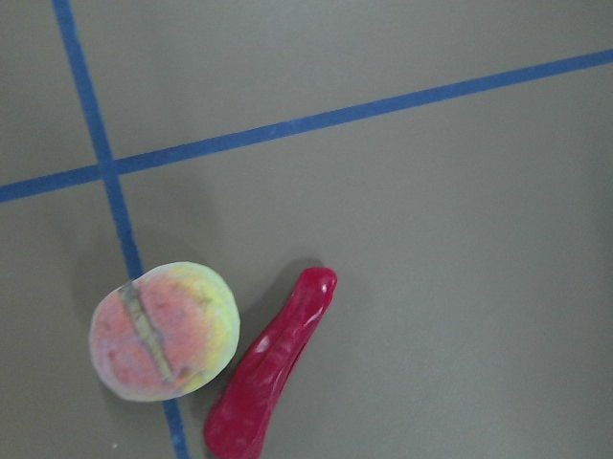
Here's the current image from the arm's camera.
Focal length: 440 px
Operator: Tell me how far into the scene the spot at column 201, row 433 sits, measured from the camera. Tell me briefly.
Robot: Looks like 30.5 cm.
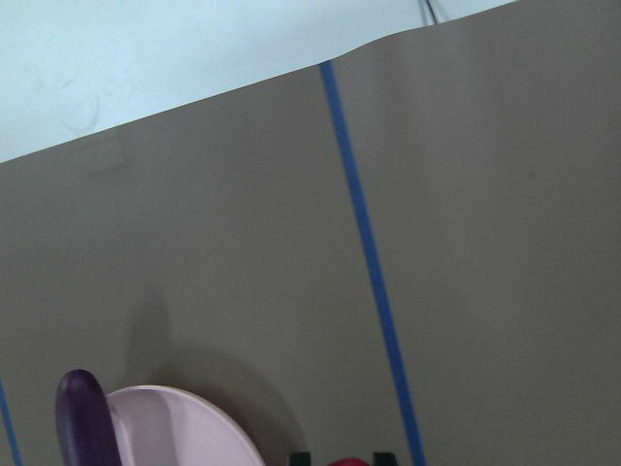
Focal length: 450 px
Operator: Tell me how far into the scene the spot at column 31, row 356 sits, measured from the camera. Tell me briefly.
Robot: Looks like 44.2 cm.
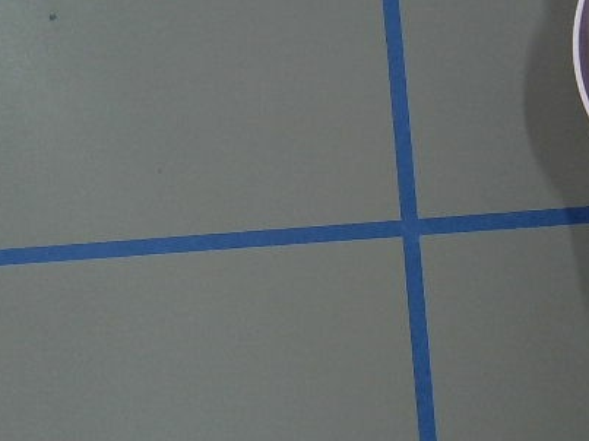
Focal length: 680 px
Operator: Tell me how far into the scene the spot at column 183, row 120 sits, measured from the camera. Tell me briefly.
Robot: Looks like 42.8 cm.
